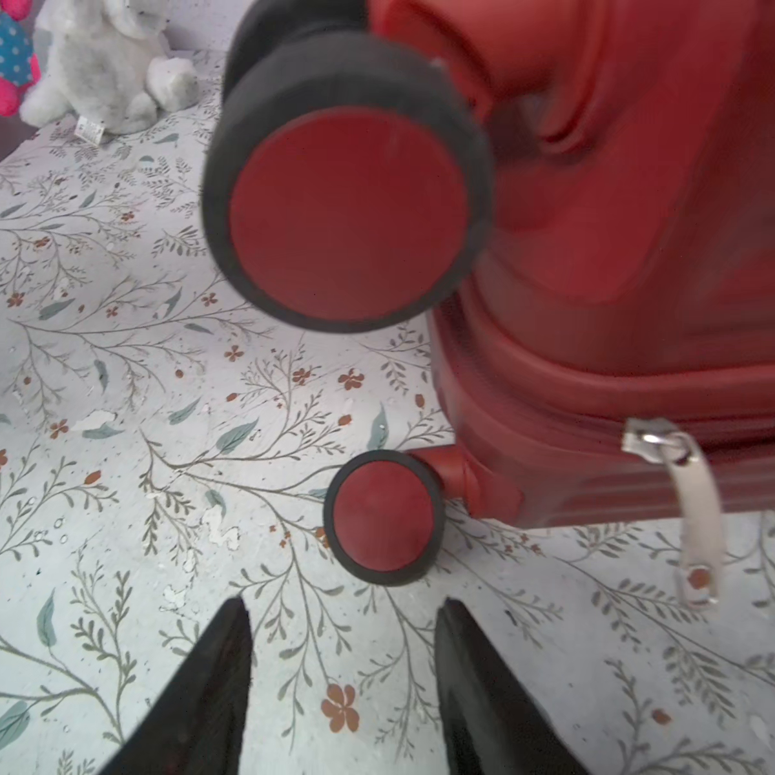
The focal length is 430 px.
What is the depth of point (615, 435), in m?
0.122
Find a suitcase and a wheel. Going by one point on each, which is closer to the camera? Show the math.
Suitcase: pixel (655, 195), depth ~ 7.6 cm
Wheel: pixel (384, 518), depth ~ 19.3 cm
Compare the depths: 7.6 < 19.3
Answer: suitcase
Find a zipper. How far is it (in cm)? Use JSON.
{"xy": [655, 440], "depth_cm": 11.5}
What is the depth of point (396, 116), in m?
0.069
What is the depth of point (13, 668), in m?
0.236
